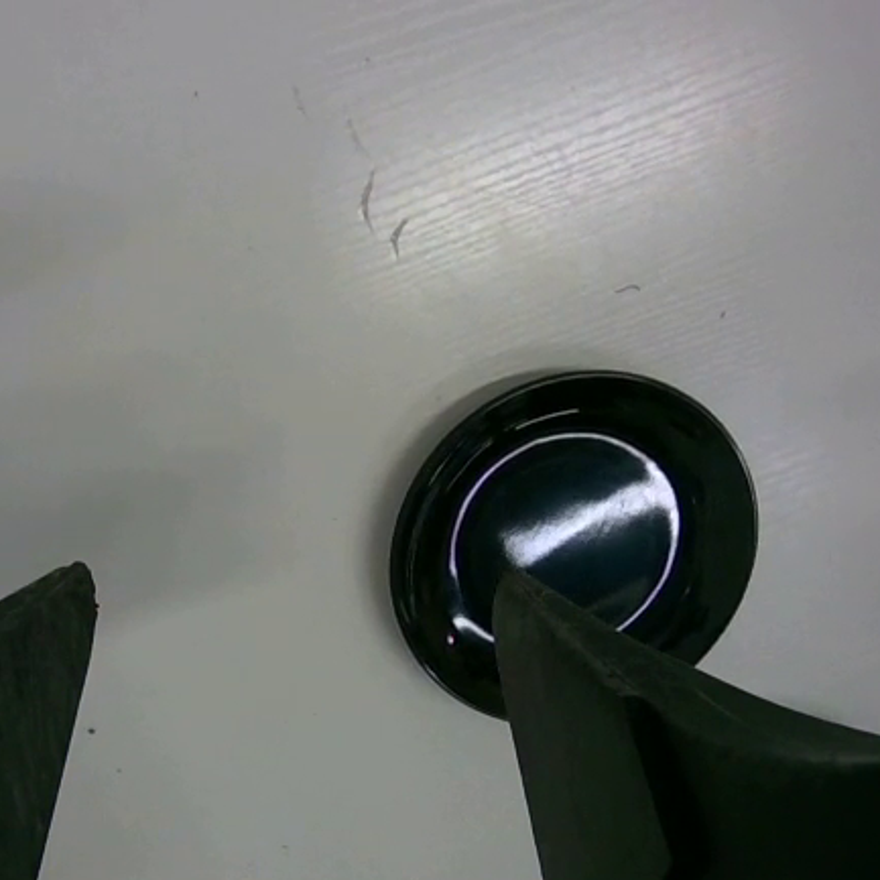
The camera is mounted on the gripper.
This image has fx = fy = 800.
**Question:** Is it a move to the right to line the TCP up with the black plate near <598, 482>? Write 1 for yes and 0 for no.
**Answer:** 1

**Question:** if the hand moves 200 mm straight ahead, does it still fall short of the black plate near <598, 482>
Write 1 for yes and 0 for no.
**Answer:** 0

